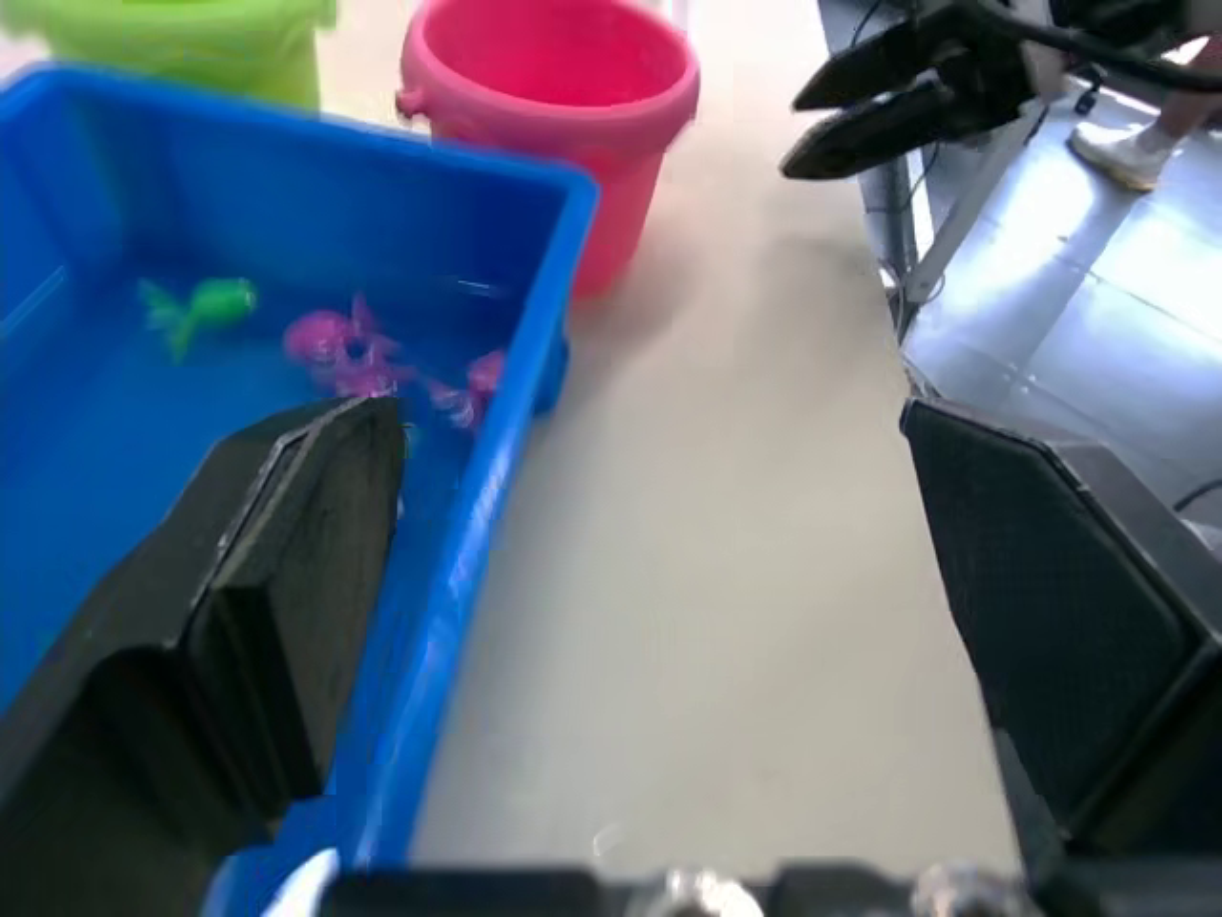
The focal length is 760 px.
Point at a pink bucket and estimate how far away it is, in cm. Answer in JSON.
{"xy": [587, 85], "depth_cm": 33.2}
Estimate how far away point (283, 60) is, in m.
0.28
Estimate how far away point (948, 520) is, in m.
0.09
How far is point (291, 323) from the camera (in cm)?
27.5
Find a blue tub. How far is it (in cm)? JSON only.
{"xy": [134, 180], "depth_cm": 26.3}
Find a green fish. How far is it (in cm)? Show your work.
Pixel: (218, 304)
Edges: (150, 322), (244, 319)
Apparent span = √((244 - 150)² + (322 - 319)²) = 94 px
True span ≈ 3.3 cm
Distance = focal length · true span / apparent span = 760 · 3.3 / 94 = 26.7 cm
